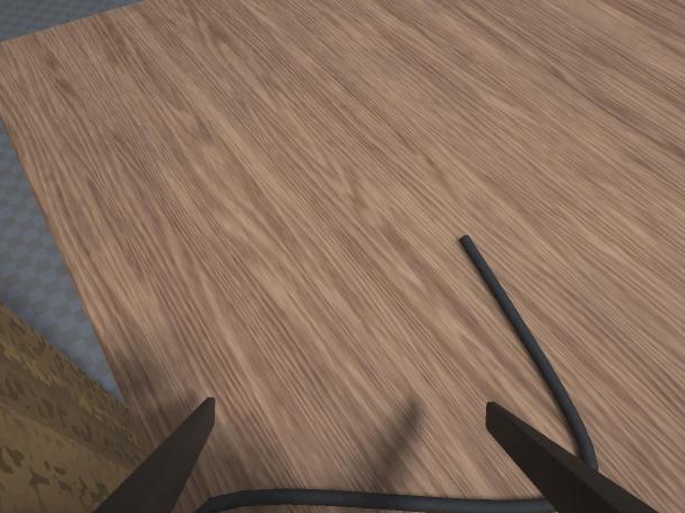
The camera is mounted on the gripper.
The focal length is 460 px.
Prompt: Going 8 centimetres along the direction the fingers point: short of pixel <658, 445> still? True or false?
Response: false

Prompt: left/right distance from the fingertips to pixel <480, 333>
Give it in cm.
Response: right: 7.3 centimetres

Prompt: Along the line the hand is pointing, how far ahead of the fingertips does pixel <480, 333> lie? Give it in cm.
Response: 7.0 centimetres

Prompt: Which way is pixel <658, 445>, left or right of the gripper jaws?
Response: right

